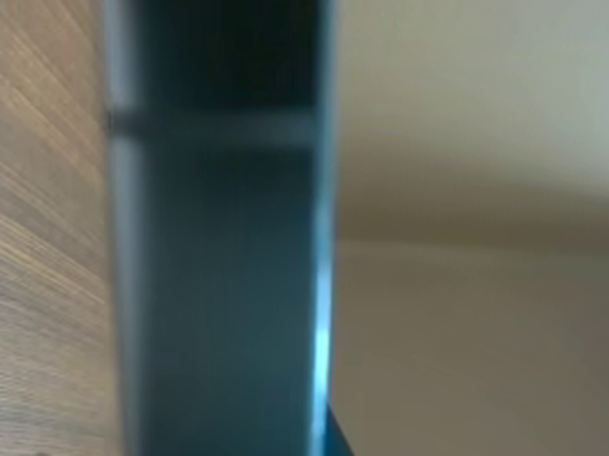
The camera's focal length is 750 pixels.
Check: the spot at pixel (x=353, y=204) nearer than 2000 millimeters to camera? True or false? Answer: true
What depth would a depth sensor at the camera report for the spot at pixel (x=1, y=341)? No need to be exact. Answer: Maybe 393 millimeters.
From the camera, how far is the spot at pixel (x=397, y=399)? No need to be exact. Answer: About 1101 millimeters.
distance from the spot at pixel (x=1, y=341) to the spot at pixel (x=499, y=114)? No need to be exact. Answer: Looks like 526 millimeters.
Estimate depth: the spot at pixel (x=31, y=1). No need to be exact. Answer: It's about 394 millimeters away.
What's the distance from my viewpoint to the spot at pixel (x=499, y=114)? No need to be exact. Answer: 745 millimeters, roughly.
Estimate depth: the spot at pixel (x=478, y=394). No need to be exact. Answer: It's 1094 millimeters away.
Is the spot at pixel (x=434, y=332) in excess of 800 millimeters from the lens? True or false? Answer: true
